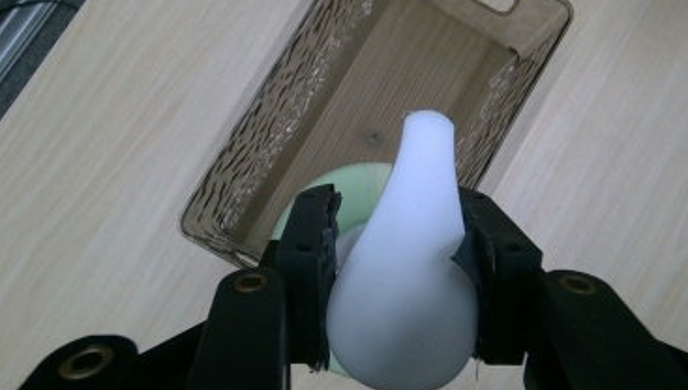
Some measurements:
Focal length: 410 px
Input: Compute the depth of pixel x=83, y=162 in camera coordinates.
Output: Approx. 34.0 cm.
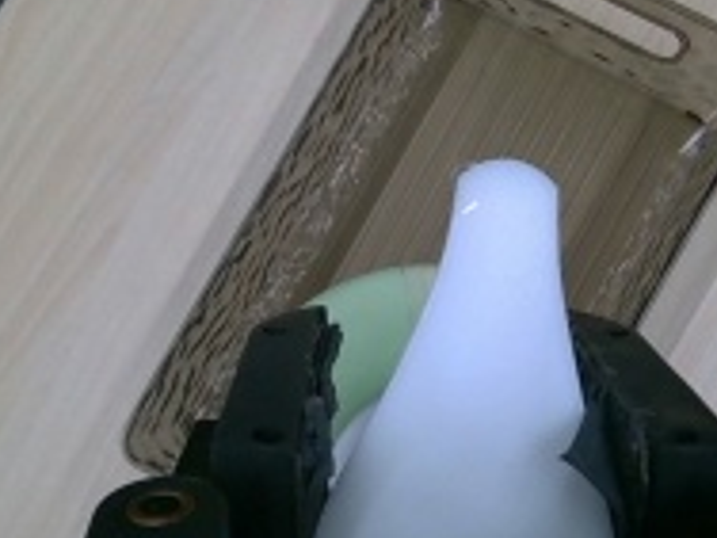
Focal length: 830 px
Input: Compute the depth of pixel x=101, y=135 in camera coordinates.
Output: Approx. 42.5 cm.
